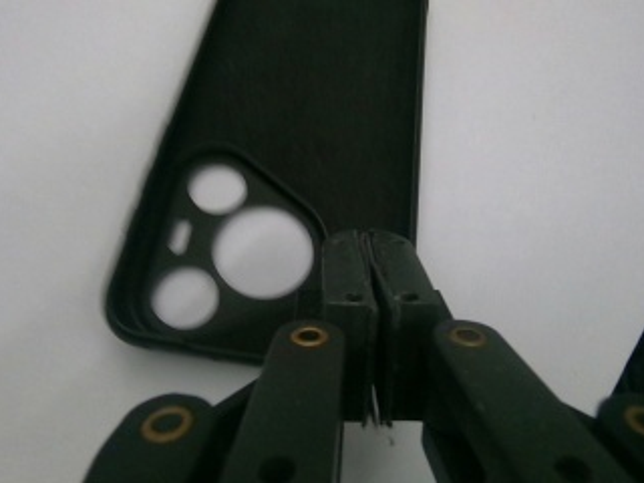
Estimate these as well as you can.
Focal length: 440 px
**Range to the point at column 59, row 387?**
4.2 inches

**What is the distance between the camera and the point at column 397, row 77?**
6.3 inches

**How much larger is the depth of the point at column 618, row 133 than that of the point at column 481, row 286?**
1.2 inches

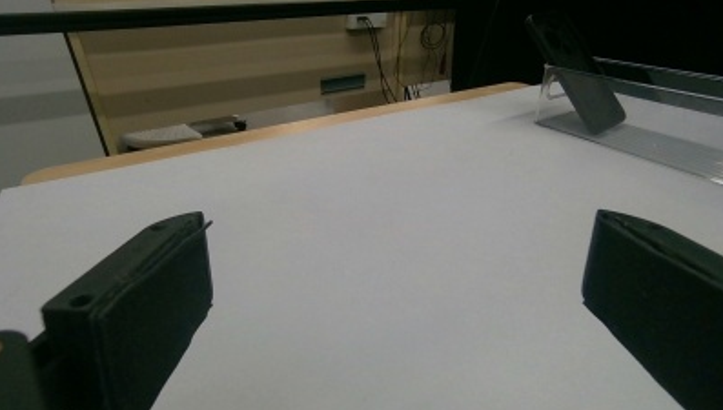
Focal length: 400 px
**Range to the point at column 661, row 321?**
3.0 inches

**What is the distance between the camera and the point at column 454, row 174?**
15.1 inches

